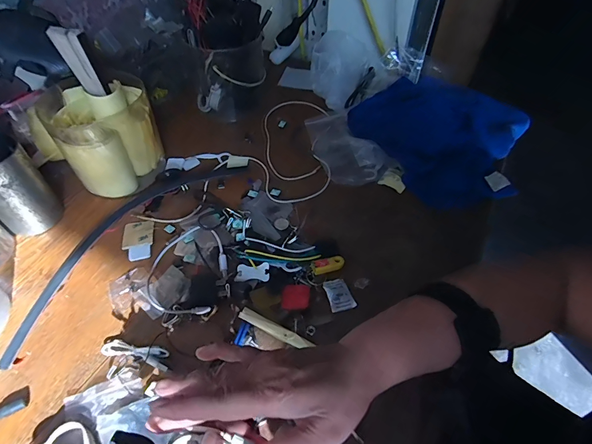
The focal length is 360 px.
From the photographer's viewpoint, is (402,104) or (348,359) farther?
(402,104)

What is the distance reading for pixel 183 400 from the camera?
0.227 metres

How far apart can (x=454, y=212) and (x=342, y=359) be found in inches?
11.83

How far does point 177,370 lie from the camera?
36.2cm

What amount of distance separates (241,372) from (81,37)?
37.8cm

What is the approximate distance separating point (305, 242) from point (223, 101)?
0.317m

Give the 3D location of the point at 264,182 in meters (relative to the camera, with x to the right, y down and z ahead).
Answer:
(-0.045, -0.056, 0.520)

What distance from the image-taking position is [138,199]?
46.5cm

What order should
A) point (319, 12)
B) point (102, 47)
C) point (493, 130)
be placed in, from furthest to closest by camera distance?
point (319, 12), point (102, 47), point (493, 130)

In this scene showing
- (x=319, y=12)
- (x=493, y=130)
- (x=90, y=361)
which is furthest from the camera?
(x=319, y=12)

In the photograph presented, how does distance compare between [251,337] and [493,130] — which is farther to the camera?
[493,130]

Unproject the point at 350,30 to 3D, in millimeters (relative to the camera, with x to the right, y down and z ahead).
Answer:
(99, -350, 659)

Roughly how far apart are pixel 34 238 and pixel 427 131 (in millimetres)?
547

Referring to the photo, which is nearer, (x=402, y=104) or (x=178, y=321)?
(x=178, y=321)

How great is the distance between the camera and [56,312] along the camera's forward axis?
40.3cm

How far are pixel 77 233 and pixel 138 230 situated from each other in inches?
3.11

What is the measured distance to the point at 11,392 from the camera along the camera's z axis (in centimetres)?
35.0

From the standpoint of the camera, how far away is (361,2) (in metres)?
0.618

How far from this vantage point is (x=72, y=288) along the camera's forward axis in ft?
1.382

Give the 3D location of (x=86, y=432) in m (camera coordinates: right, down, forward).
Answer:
(-0.185, 0.186, 0.321)

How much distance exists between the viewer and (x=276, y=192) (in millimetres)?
509

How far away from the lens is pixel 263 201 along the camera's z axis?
49.9 centimetres

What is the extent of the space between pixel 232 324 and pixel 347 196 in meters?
0.230
